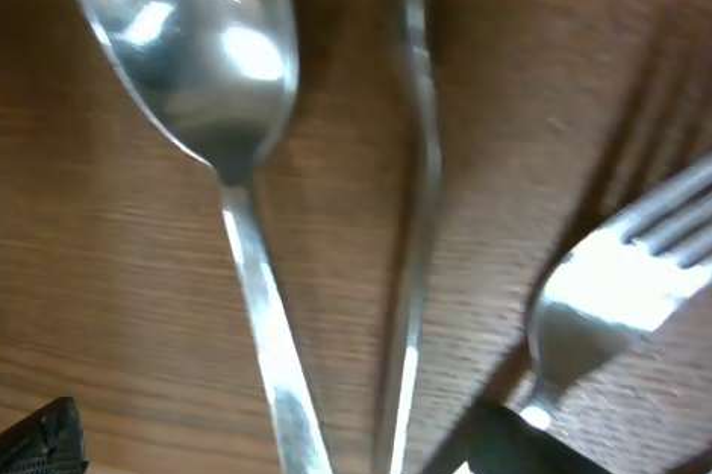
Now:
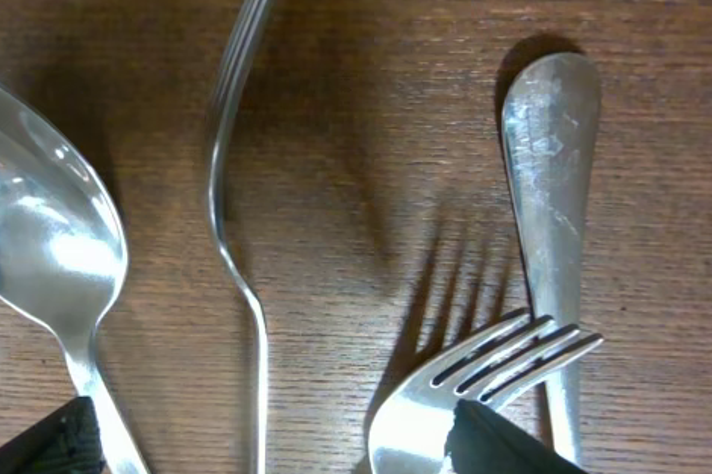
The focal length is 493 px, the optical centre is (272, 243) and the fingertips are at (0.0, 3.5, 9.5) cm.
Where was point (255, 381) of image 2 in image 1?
[416, 237]
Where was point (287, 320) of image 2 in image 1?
[458, 169]
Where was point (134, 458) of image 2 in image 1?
[279, 320]
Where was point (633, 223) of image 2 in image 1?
out of view
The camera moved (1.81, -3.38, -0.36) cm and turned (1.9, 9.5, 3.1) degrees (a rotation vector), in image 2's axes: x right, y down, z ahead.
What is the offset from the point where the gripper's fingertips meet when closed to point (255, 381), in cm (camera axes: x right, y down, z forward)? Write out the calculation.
Match in image 1: (416, 237)
Lens distortion: small
Corrected for the turn = (416, 237) rotated by (-1.9, -9.5, -3.1) degrees = (331, 248)
Shift in y = 248 - 381 = -133 px
Pixels from centre = 248 - 243 = 5 px
Depth = (focal length * move down - pixels from centre * move ahead) / shift = (493 * (-3.38) - 5 * (-0.36)) / (-133) = (-1666.34 - (-1.8)) / (-133) = -1664.54 / (-133) = 12.5 cm
Right of the camera = (x - centre x) * depth / focal length = (255 - 272) * 12.5 / 493 = -0.4 cm
Down from the camera = (y - centre y) * depth / focal length = (381 - 243) * 12.5 / 493 = 3.5 cm
From the fingertips = (right, down, depth) - fingertips = (-0.4, 3.5, 12.5) - (0.0, 3.5, 9.5) = (-0.4, 0.0, 3.0) cm
Would closing now pinch that exact spot? no
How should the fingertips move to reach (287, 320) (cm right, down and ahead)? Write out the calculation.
Match in image 1: (458, 169)
Lens distortion: small
Corrected for the turn = (458, 169) rotated by (-1.9, -9.5, -3.1) degrees = (365, 181)
Shift in y = 181 - 320 = -139 px
Pixels from centre = 181 - 243 = -62 px
Depth = (focal length * move down - pixels from centre * move ahead) / shift = (493 * (-3.38) - (-62) * (-0.36)) / (-139) = (-1666.34 - 22.32) / (-139) = -1688.66 / (-139) = 12.1 cm
Right of the camera = (x - centre x) * depth / focal length = (287 - 272) * 12.1 / 493 = 0.4 cm
Down from the camera = (y - centre y) * depth / focal length = (320 - 243) * 12.1 / 493 = 1.9 cm
From the fingertips = (right, down, depth) - fingertips = (0.4, 1.9, 12.1) - (0.0, 3.5, 9.5) = (0.4, -1.6, 2.6) cm
Would closing now pinch that exact spot? no
